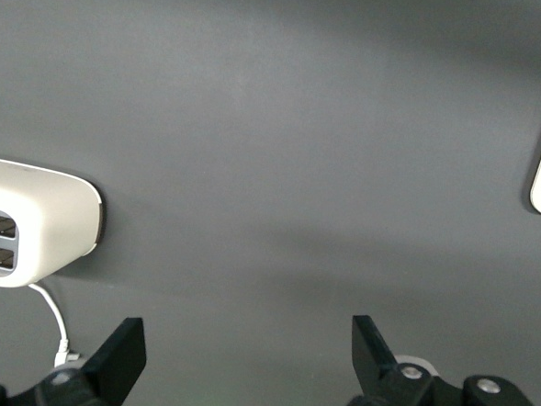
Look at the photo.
Prompt: The spot at 287,218 — depth?
Response: 22.9 in

Prompt: What is the true 3D distance from the toaster located at 40,222 to the spot at 432,194? (Use "none" if it's out of view.)
Response: 21.9 in

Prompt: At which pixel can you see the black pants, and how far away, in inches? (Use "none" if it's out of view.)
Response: none

Prompt: What's the depth to the spot at 9,320?
Response: 25.0 in

